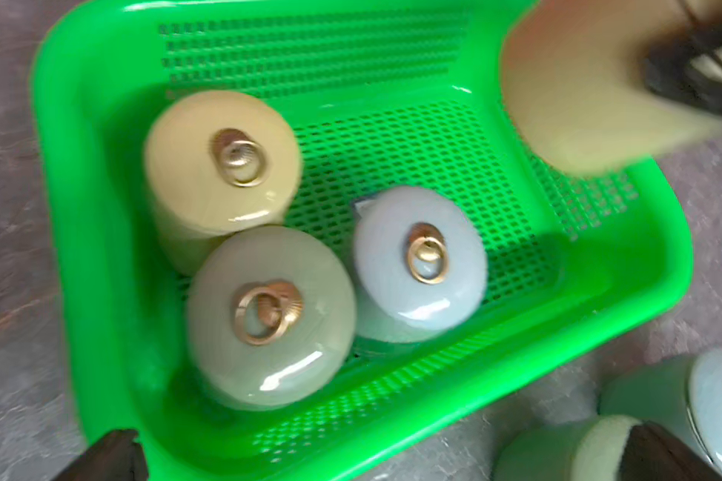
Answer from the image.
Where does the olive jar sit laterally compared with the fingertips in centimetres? About 5.2 centimeters to the left.
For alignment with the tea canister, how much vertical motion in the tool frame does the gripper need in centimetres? I'd say 3.6 centimeters up.
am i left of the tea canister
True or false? true
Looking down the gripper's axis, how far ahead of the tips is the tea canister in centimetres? Something like 12.1 centimeters.
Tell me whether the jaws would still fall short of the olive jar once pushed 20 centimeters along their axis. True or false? false
